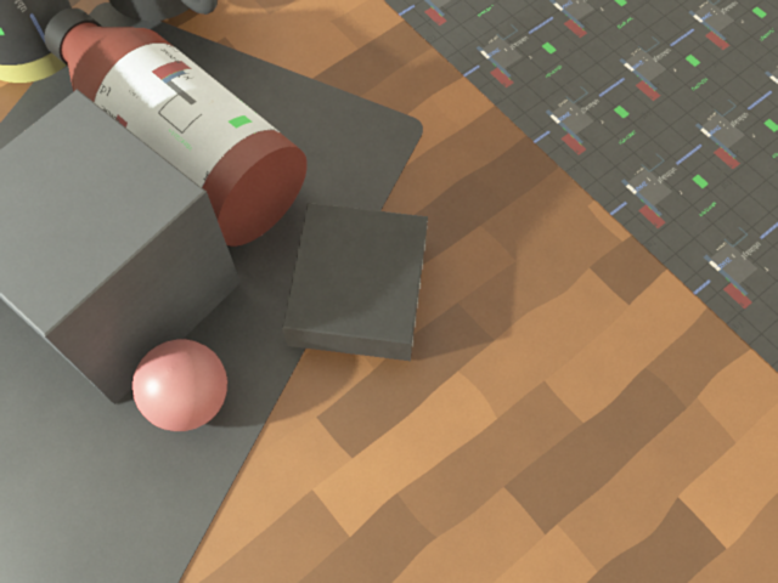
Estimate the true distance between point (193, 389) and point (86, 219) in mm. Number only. 87
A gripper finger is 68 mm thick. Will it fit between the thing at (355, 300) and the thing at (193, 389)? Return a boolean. false
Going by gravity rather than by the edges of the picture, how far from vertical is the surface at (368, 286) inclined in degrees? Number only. 90
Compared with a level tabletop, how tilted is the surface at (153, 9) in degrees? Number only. 87
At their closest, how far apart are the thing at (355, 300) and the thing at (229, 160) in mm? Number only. 15
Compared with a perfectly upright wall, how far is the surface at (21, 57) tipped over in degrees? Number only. 0
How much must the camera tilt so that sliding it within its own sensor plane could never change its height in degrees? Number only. 25
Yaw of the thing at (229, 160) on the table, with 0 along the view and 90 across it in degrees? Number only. 48
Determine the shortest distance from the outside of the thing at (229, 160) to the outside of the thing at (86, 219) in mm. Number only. 4
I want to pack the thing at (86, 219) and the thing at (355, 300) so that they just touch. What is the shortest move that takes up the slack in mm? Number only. 31
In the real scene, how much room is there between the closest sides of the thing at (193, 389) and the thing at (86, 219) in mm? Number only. 4
